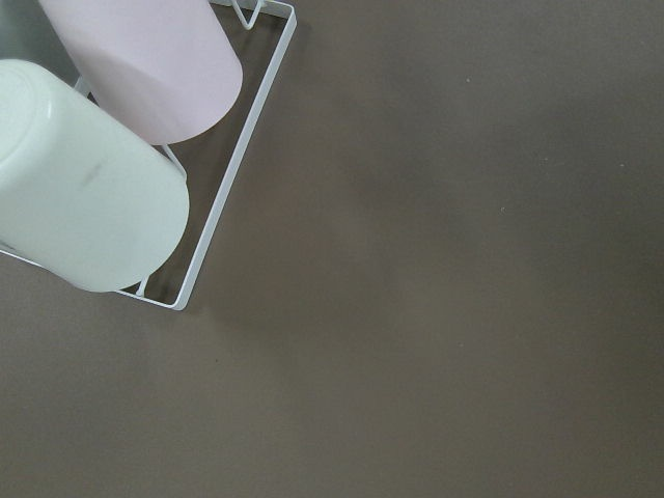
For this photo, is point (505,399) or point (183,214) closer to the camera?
point (183,214)
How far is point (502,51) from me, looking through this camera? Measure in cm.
34.3 cm
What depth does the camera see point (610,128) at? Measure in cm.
32.3 cm
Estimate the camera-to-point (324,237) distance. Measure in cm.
31.7 cm
